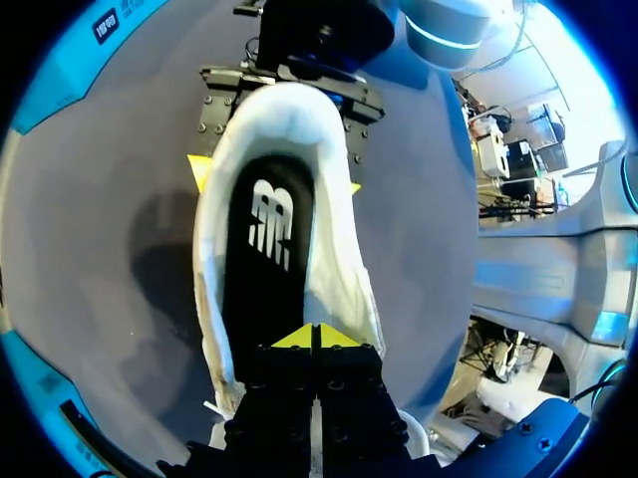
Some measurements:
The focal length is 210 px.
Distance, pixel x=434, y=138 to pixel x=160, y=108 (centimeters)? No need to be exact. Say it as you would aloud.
Thirty-five centimetres.

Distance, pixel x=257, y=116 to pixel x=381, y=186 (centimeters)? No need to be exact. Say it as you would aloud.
Seventeen centimetres.

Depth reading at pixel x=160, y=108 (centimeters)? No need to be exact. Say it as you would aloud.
Fourteen centimetres.

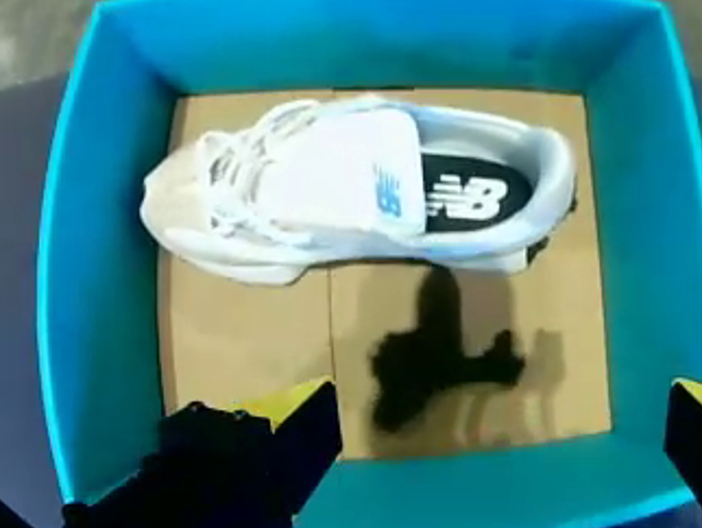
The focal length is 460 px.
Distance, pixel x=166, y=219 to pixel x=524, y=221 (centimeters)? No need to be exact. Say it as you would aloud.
Twenty-two centimetres.

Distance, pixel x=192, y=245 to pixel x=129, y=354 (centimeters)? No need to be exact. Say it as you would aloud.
Ten centimetres.

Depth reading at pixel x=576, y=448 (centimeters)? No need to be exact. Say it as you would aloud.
Twenty-eight centimetres.

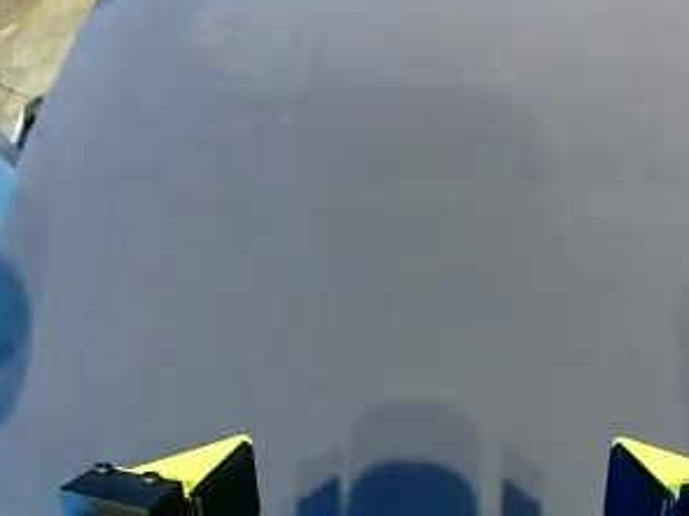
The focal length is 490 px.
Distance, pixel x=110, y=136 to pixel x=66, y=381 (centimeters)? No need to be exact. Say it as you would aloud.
Nineteen centimetres.

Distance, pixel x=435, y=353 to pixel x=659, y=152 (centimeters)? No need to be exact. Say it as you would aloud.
Twenty-one centimetres.

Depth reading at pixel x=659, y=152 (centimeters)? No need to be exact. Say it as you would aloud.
Twenty-eight centimetres.

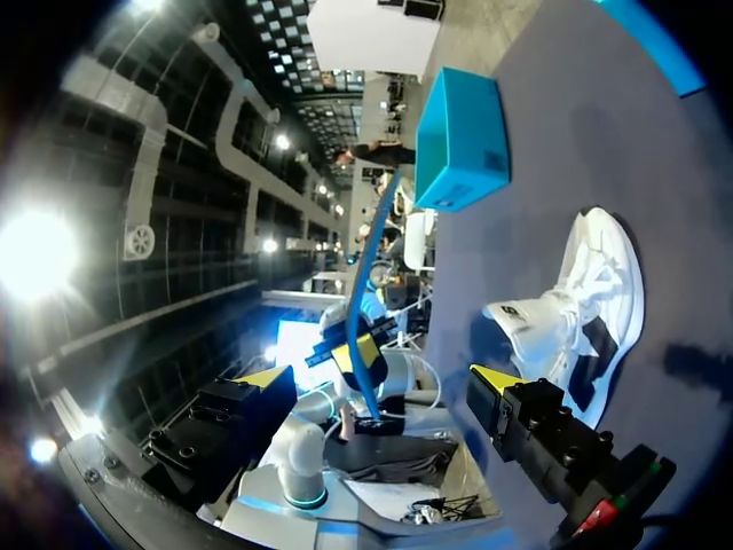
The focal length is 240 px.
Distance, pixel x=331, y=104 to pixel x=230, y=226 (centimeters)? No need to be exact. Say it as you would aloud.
Four hundred ninety-two centimetres.

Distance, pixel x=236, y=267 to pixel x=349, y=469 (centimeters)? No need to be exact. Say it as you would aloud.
Five hundred eighty-six centimetres.

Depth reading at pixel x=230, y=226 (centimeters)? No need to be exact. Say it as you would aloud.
Five hundred fifty centimetres.

